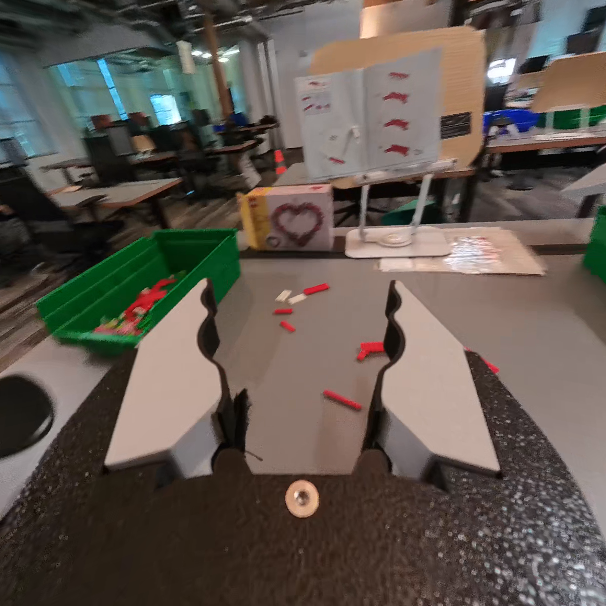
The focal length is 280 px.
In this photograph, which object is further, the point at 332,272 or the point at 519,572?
the point at 332,272

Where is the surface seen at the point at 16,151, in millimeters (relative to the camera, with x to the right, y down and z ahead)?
(-3435, -1811, 3287)

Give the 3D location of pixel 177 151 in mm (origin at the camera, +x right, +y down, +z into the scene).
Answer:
(-1778, -2128, 3896)

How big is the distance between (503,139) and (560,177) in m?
2.74

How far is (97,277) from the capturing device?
1.627ft

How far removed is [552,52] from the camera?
4875 millimetres

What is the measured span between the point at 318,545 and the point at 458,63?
0.74 m

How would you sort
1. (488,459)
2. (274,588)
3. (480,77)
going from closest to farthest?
(274,588) < (488,459) < (480,77)

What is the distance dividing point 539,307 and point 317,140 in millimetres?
469

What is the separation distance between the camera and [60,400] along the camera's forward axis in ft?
1.25

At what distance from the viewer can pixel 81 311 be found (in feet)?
1.54

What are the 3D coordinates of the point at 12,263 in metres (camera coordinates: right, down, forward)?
(-3.148, -0.424, 2.950)

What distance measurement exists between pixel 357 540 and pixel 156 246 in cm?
69.5

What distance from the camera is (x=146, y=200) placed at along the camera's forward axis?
2.33 m

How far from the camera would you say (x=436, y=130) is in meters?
0.49

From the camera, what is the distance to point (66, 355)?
1.505ft

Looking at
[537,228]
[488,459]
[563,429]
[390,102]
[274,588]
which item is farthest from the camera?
[537,228]

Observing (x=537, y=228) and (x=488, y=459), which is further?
(x=537, y=228)

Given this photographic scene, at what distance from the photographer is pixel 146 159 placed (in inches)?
158.39

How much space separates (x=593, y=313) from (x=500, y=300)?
114 mm

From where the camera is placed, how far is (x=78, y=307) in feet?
1.52

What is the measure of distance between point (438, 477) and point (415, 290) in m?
0.48

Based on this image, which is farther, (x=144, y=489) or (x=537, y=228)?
(x=537, y=228)
